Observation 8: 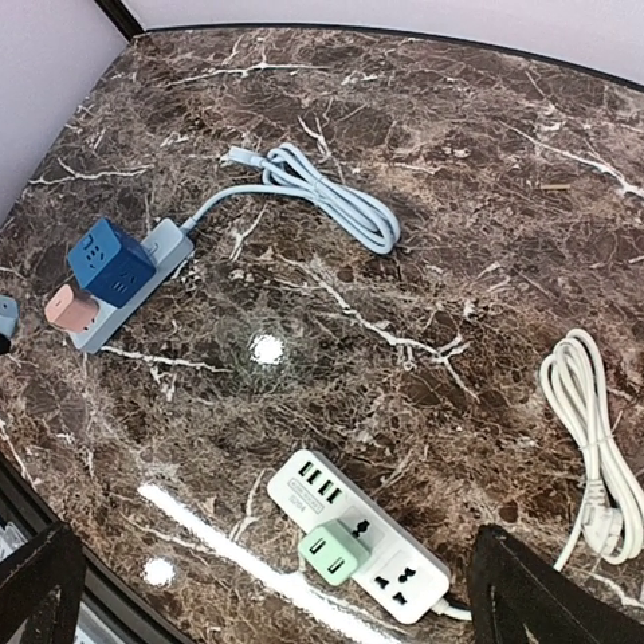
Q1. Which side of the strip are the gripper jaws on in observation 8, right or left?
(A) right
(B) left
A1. A

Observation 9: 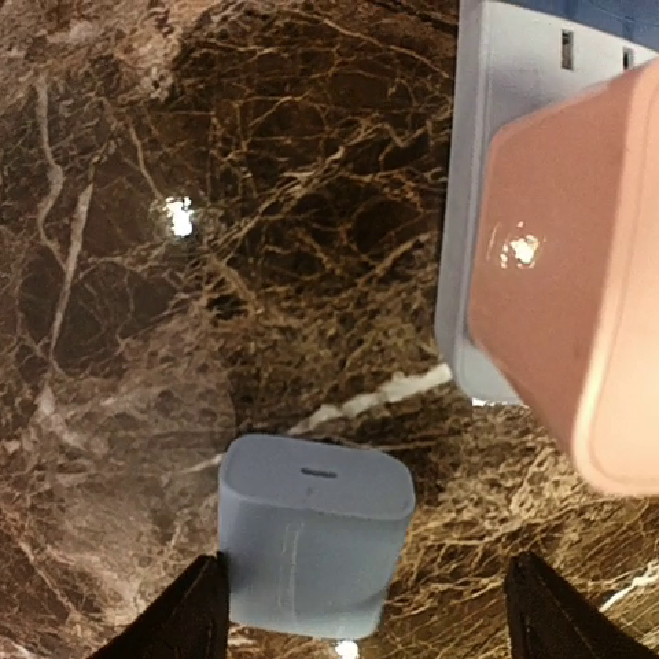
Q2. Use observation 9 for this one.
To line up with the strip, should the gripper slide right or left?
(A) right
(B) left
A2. A

